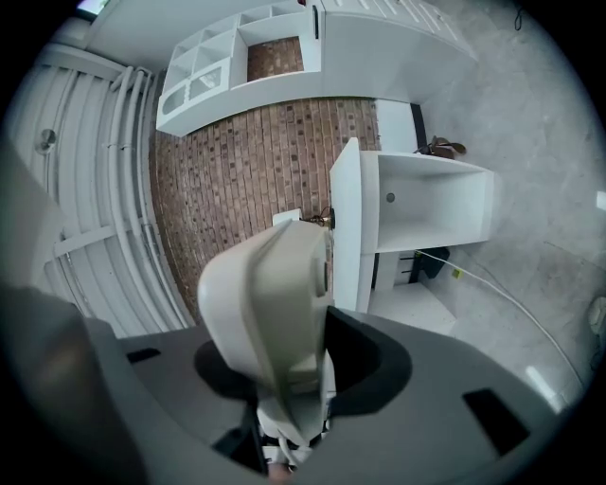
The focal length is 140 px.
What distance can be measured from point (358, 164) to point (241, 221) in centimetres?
94.4

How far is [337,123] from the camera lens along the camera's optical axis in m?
0.790

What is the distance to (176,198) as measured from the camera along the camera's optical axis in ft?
3.405

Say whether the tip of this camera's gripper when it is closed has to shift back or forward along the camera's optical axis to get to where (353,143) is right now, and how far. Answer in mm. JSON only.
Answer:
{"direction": "forward", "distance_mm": 208}

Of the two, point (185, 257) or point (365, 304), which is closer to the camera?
point (365, 304)

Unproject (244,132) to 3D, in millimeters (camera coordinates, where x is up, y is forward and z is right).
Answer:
(789, 851, -423)

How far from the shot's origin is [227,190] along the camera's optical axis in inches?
38.79

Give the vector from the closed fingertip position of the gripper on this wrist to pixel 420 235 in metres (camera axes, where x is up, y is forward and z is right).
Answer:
(0.076, 0.412, 0.518)

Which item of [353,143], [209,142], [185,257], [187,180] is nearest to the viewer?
[353,143]

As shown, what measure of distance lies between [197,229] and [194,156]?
0.630m

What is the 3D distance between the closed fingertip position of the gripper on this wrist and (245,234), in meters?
1.064

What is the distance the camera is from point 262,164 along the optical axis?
0.913m

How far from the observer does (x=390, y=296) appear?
85.8cm

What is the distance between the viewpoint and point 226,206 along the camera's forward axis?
102.1 cm

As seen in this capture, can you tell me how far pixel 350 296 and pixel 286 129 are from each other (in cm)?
106.9

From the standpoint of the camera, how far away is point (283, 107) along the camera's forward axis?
0.782 metres

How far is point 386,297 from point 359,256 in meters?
0.702

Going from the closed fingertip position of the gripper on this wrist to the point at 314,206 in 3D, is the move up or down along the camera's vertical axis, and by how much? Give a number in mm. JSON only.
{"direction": "up", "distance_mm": 285}

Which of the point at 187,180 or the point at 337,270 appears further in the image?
the point at 187,180

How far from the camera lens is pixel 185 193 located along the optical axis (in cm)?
101.9

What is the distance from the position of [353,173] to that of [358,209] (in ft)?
0.343

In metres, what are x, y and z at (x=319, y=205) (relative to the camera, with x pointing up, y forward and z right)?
(0.244, 0.961, 0.113)

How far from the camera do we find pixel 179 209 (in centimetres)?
106.7

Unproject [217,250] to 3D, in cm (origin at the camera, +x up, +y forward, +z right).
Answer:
(-8.6, 113.7, -74.5)

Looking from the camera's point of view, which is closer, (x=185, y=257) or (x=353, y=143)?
(x=353, y=143)

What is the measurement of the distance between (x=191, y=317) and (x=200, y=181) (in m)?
1.709

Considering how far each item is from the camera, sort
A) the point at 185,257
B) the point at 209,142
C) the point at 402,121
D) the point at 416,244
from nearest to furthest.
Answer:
the point at 416,244 < the point at 402,121 < the point at 209,142 < the point at 185,257
